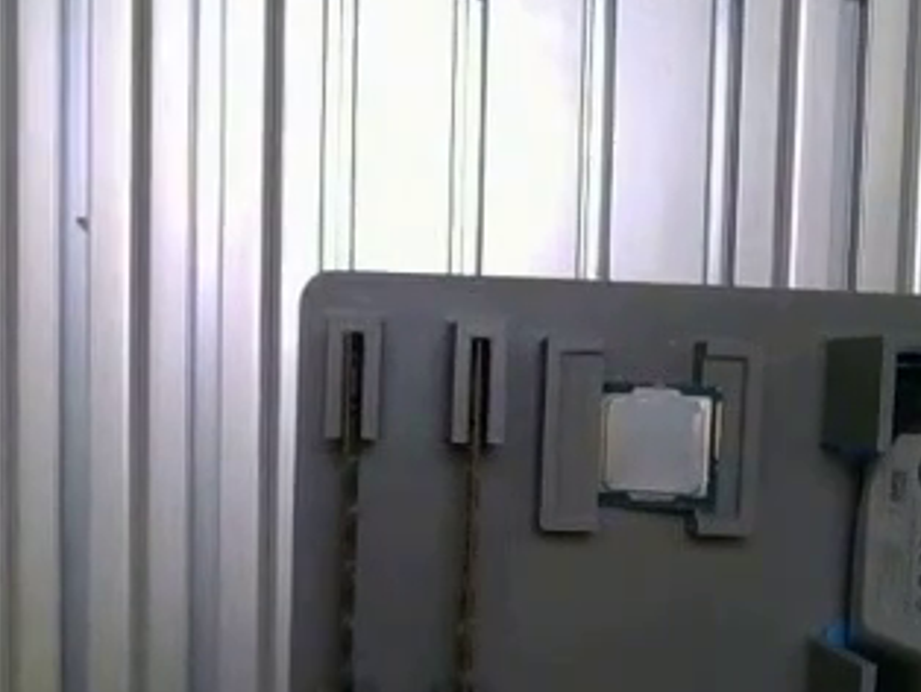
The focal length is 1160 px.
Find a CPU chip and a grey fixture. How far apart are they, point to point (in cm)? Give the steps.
CPU chip: pixel (649, 447), depth ≈ 34.4 cm
Grey fixture: pixel (623, 640), depth ≈ 35.6 cm
Difference across the image ≈ 5.9 cm
Depth difference = 35.6 - 34.4 = 1.2 cm
Straight-line distance = sqrt(difference across the image^2 + depth difference^2) = sqrt(5.9^2 + 1.2^2) = 6.0 cm
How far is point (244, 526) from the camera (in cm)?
35.7
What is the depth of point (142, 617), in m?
0.358
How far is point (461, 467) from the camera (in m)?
0.349
